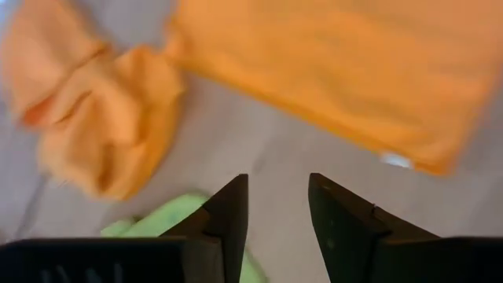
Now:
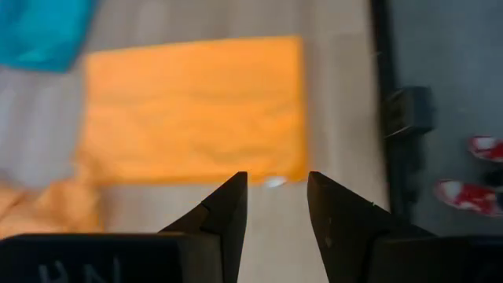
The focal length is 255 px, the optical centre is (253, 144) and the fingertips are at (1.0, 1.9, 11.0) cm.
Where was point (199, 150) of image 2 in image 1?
[324, 81]
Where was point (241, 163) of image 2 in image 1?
[370, 122]
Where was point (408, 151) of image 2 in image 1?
out of view
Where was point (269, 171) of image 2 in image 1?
[397, 146]
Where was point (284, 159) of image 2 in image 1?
[427, 140]
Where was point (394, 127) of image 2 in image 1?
out of view
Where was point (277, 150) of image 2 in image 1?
[422, 124]
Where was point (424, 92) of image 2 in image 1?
out of view
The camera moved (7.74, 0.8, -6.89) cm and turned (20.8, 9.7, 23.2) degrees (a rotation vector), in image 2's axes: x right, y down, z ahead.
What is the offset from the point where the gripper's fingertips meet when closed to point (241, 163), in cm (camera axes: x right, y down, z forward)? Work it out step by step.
In image 1: (370, 122)
Lens distortion: small
With the camera's turn undone = (370, 122) rotated by (-20.8, -9.7, -23.2) degrees = (323, 178)
Disparity in x = 323 - 241 = 82 px
Pixels from centre = 323 - 253 = 70 px
Depth = (focal length × move right - pixels from centre × move ahead) / disparity = (255 × 7.74 - 70 × (-6.89)) / 82 = (1973.7 - (-482.3)) / 82 = 2456 / 82 = 30.0 cm
Right of the camera = (x - centre x) × depth / focal length = (241 - 253) × 30.0 / 255 = -1.4 cm
Down from the camera = (y - centre y) × depth / focal length = (163 - 144) × 30.0 / 255 = 2.2 cm
From the fingertips = (right, down, depth) - fingertips = (-1.4, 2.2, 30.0) - (1.0, 1.9, 11.0) = (-2.4, 0.3, 19.0) cm
If I closed now, would that point be between the fingertips? no
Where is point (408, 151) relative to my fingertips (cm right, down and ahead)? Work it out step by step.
In image 1: out of view, so can't triangulate
Estimated depth ≈ 26.8 cm
Right of the camera = (x - centre x) × depth / focal length = (408 - 253) × 26.8 / 255 = 16.3 cm
Down from the camera = (y - centre y) × depth / focal length = (151 - 144) × 26.8 / 255 = 0.7 cm
From the fingertips = (right, down, depth) - fingertips = (16.3, 0.7, 26.8) - (1.0, 1.9, 11.0) = (15.3, -1.2, 15.8) cm
If I closed now, would that point be between the fingertips? no
